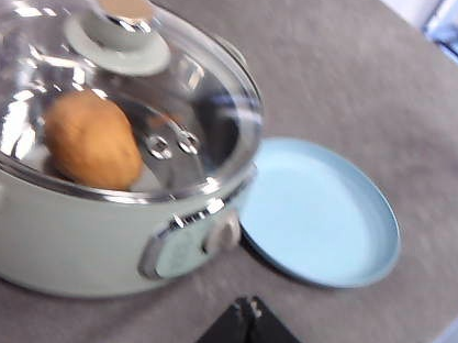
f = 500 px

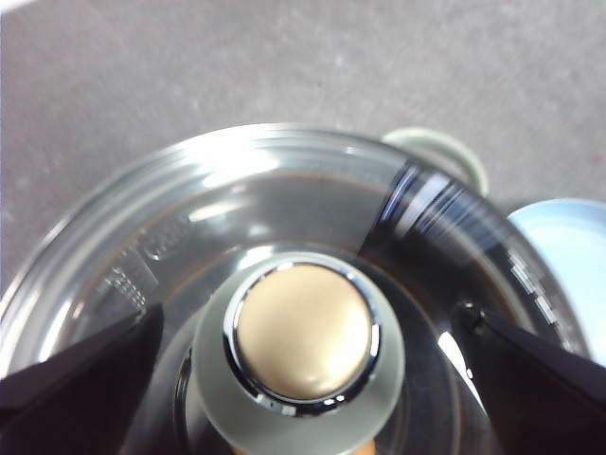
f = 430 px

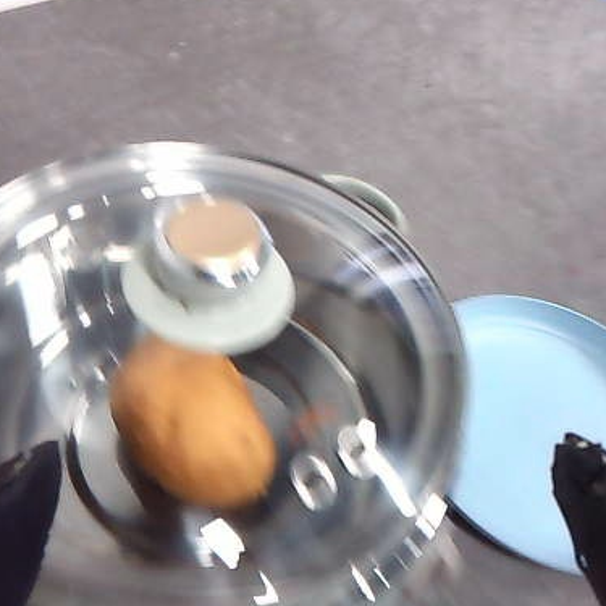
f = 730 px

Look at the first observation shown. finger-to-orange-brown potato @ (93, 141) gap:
275 mm.
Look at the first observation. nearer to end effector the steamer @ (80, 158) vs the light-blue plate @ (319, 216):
The steamer.
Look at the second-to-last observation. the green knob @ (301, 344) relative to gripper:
2 mm left, 6 mm down, 7 mm back.
